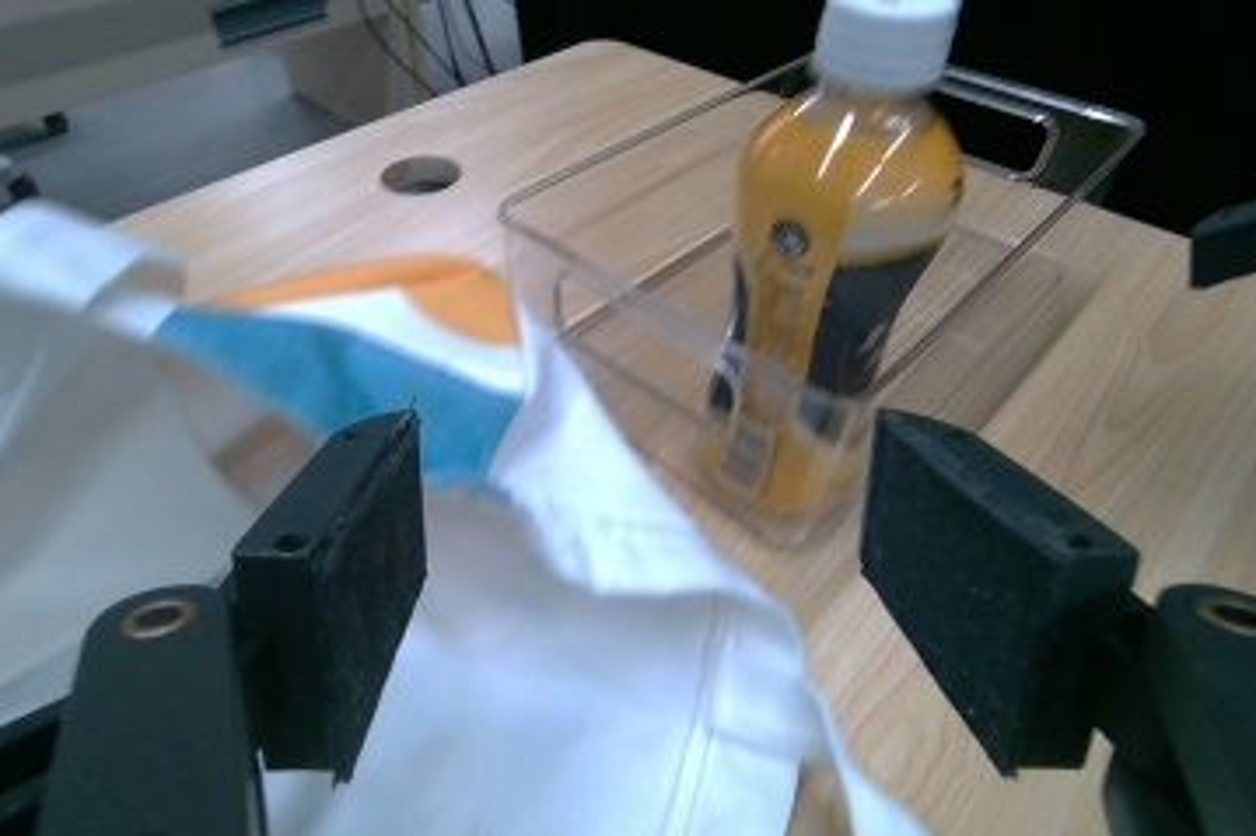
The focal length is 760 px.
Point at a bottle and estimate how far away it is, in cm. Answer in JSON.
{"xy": [823, 264], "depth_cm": 20.0}
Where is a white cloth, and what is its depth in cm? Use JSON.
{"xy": [614, 697], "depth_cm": 21.9}
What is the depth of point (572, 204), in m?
0.445
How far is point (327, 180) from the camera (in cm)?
46.8
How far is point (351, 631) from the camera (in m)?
0.073
